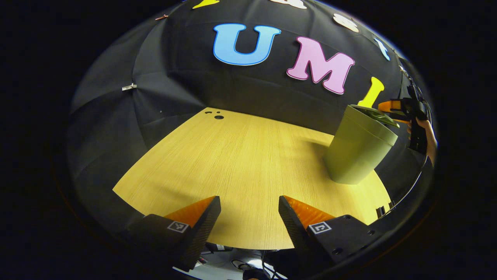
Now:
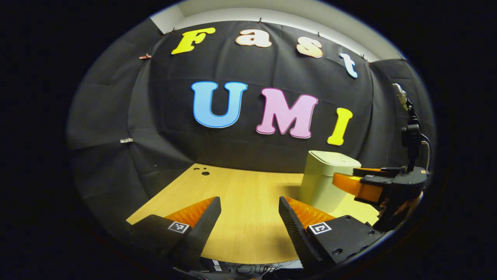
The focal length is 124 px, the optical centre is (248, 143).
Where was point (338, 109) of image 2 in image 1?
[373, 78]
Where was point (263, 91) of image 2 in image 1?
[298, 38]
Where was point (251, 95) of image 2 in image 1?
[283, 41]
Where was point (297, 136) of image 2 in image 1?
[330, 89]
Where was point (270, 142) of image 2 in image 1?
[300, 90]
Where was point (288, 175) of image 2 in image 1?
[310, 133]
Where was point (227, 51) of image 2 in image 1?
[259, 2]
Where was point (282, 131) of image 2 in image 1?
[315, 80]
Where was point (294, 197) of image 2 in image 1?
[319, 157]
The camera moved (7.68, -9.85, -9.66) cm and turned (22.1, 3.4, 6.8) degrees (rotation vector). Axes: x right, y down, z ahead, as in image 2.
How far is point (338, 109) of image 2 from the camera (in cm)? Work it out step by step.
Same point in image 1: (373, 78)
Lens distortion: too large to triangulate
Depth by eye ≈ 64.1 cm
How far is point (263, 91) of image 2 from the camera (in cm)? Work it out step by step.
Same point in image 1: (298, 38)
Lens distortion: too large to triangulate
Depth by eye ≈ 67.4 cm
